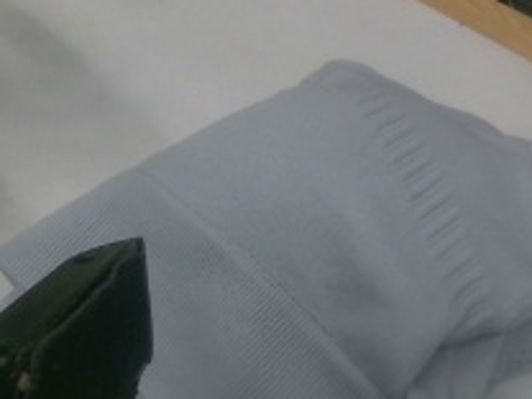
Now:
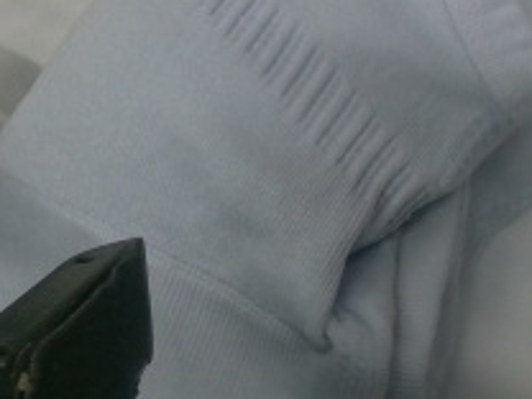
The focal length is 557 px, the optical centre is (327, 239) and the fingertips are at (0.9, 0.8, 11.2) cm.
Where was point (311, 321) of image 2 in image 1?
[400, 381]
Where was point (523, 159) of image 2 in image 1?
out of view
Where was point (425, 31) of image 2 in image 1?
[523, 218]
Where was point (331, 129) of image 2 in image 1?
[446, 253]
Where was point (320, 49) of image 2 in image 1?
[453, 200]
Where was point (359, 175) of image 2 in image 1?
[458, 292]
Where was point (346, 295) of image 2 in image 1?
[426, 373]
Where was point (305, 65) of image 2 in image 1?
[441, 205]
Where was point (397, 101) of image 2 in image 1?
[492, 254]
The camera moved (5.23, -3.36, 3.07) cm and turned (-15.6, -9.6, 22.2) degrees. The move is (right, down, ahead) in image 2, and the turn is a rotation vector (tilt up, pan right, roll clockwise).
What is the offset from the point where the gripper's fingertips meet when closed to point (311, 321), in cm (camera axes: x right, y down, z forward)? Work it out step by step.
In image 1: (400, 381)
Lens distortion: small
Corrected for the turn = (400, 381) rotated by (15.6, 9.6, -22.2) degrees = (514, 176)
Shift in x = 514 - 311 = 203 px
Pixels from centre = 514 - 327 = 187 px
Depth = (focal length * move right - pixels from centre * move ahead) / shift = (557 * 5.23 - 187 * 3.07) / 203 = (2913.11 - 574.09) / 203 = 2339.02 / 203 = 11.5 cm
Right of the camera = (x - centre x) * depth / focal length = (311 - 327) * 11.5 / 557 = -0.3 cm
Down from the camera = (y - centre y) * depth / focal length = (321 - 239) * 11.5 / 557 = 1.7 cm
Offset = (right, down, depth) - fingertips = (-0.3, 1.7, 11.5) - (0.9, 0.8, 11.2) = (-1.2, 0.9, 0.3) cm
Between the fingers? yes
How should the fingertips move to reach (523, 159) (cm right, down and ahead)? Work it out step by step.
In image 1: out of view, so can't triangulate
Estimated depth: about 14.7 cm
Right of the camera = (x - centre x) * depth / focal length = (523 - 327) * 14.7 / 557 = 5.2 cm
Down from the camera = (y - centre y) * depth / focal length = (159 - 239) * 14.7 / 557 = -2.1 cm
Offset = (right, down, depth) - fingertips = (5.2, -2.1, 14.7) - (0.9, 0.8, 11.2) = (4.3, -2.9, 3.5) cm
Between the fingers? no
